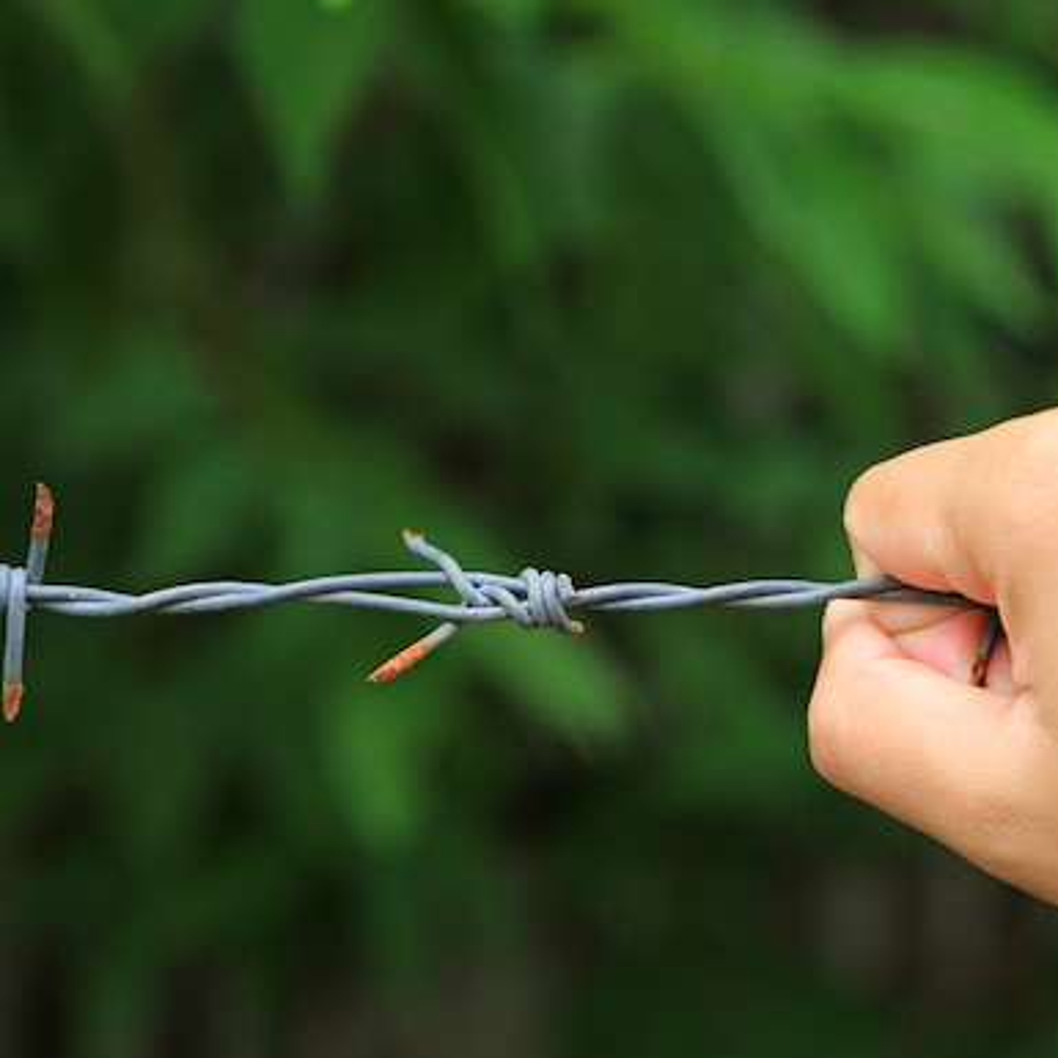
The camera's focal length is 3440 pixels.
Q1. How much distance separates the camera from the wire knot located at <487, 603> (metres)?
A1. From where the picture was taken, the wire knot located at <487, 603> is about 0.410 m away.

